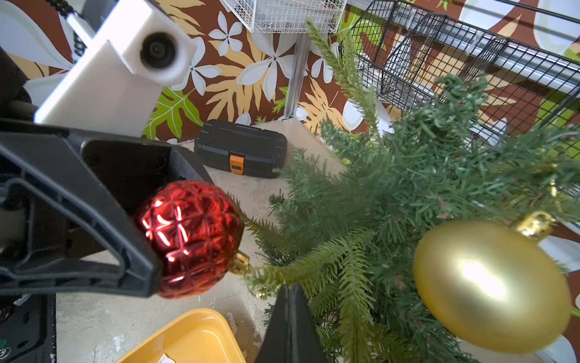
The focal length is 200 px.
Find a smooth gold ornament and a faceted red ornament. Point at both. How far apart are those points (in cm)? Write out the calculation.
Smooth gold ornament: pixel (489, 283), depth ≈ 8.8 cm
Faceted red ornament: pixel (191, 239), depth ≈ 8.8 cm
Gap across the image ≈ 13.1 cm
Depth gap = 8.8 − 8.8 = 0.0 cm
Straight-line distance = √(gap across the image² + depth gap²) = √(13.1² + 0.0²) = 13.1 cm
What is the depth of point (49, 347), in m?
0.297
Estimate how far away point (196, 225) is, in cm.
9.0
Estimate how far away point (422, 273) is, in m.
0.115
